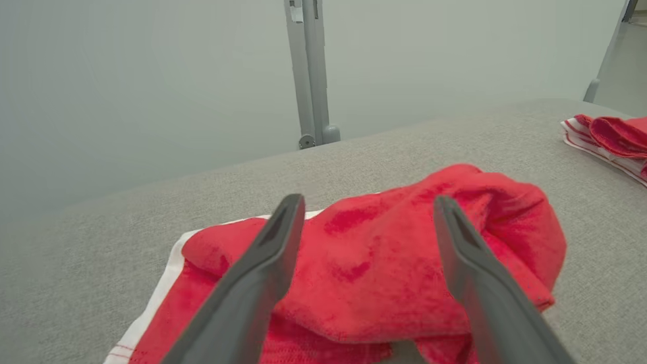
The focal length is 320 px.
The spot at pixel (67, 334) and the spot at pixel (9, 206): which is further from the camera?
the spot at pixel (9, 206)

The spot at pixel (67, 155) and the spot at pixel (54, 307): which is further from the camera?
the spot at pixel (67, 155)

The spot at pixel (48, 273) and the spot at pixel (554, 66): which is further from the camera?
the spot at pixel (554, 66)

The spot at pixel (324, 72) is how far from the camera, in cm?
approximately 67.8 centimeters

